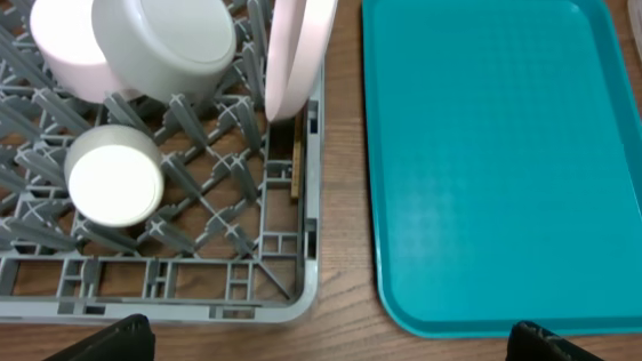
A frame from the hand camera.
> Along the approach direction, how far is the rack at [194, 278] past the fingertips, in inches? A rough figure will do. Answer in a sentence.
Counting only the direction the gripper points, the rack at [194, 278] is ahead of the jaw tips by 8 inches.
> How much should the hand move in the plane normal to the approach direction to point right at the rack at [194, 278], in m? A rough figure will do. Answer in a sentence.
To center the rack at [194, 278] on the tool axis, the gripper moves 0.13 meters to the left and 0.14 meters down.
